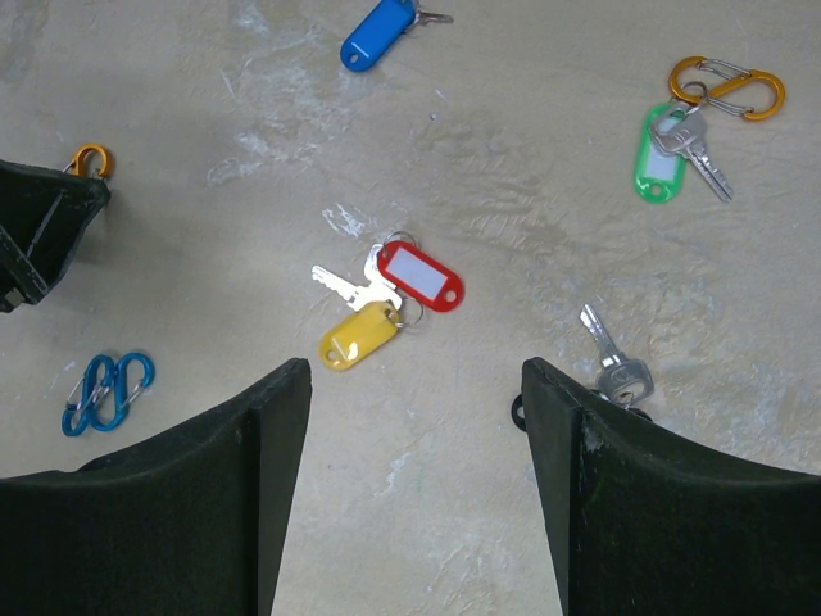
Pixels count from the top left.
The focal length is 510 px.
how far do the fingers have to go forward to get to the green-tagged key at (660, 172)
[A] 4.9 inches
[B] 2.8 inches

A

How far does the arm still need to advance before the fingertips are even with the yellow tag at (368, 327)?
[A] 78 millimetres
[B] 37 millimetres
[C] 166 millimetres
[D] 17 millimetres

A

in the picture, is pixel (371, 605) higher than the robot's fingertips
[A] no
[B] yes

A

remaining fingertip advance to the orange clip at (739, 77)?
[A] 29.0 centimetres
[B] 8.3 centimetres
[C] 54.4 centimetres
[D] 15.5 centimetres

D

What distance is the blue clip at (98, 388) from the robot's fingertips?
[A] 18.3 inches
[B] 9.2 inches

B

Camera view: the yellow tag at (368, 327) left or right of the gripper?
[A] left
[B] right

A

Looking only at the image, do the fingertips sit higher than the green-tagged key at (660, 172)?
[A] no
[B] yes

A

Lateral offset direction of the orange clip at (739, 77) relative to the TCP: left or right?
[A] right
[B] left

A

